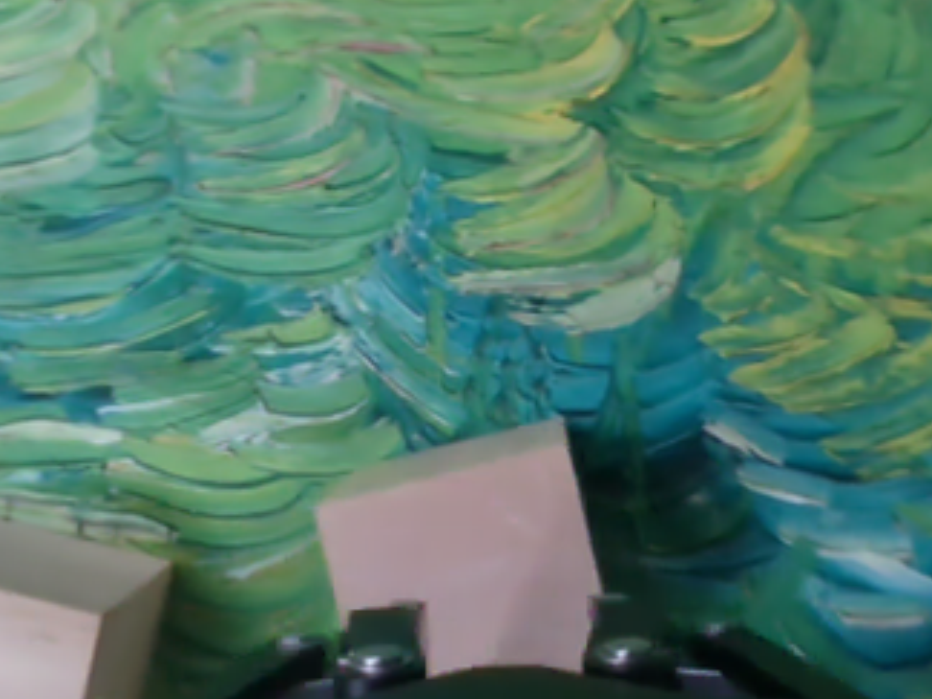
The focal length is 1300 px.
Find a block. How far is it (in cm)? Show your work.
Location: (450, 524)
Edge pixels: (337, 597), (587, 539)
Size in pixels = √((587 - 337)² + (597 - 539)²) = 257 px
Physical size ≈ 5.7 cm
Depth = focal length · physical size / size in pixels = 1300 · 5.7 / 257 = 28.8 cm
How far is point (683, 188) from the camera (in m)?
0.348
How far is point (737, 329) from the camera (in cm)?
34.7
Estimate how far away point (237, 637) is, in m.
0.345
